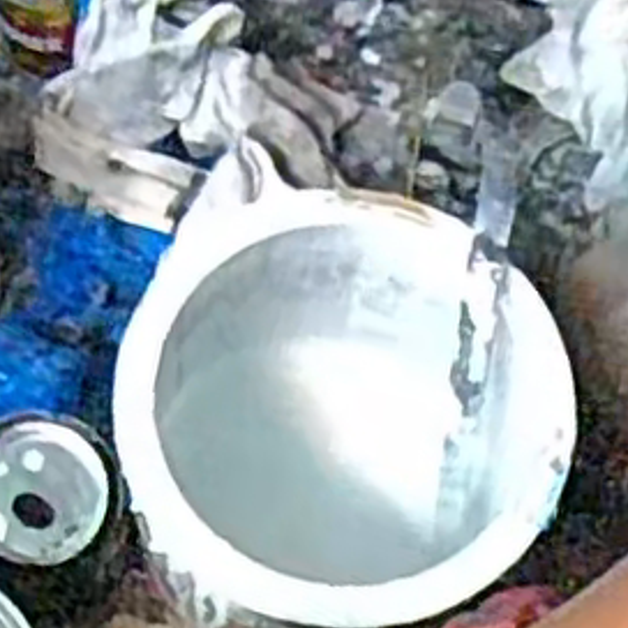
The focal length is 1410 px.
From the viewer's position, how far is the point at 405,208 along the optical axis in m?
0.542

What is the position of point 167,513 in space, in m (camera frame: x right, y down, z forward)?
(-0.052, 0.071, 0.500)

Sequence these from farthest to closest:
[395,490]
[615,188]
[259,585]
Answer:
[615,188]
[395,490]
[259,585]

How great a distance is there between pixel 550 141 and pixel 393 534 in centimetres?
24.4

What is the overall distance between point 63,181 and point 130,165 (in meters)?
0.046

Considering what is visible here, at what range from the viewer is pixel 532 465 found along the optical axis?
0.516 meters

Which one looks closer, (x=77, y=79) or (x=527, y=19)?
(x=77, y=79)

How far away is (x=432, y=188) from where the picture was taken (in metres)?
0.776

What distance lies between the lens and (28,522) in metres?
0.600

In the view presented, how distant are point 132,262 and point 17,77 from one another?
0.430 ft

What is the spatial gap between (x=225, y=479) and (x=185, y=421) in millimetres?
33

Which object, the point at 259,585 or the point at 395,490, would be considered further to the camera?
the point at 395,490

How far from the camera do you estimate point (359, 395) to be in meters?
0.685

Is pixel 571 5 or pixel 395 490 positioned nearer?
pixel 395 490

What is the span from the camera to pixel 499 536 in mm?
499

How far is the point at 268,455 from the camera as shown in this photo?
0.666 metres

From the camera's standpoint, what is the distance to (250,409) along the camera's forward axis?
67.0 cm

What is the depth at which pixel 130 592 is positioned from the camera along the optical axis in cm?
67.2

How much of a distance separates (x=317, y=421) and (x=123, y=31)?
210 mm

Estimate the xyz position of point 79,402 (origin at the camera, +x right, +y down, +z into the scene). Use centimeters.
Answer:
(-11.2, 4.2, 66.6)

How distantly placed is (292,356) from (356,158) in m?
0.144

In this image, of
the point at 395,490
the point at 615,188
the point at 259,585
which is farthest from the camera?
the point at 615,188

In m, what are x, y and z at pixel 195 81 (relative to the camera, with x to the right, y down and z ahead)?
(-0.058, -0.113, 0.693)
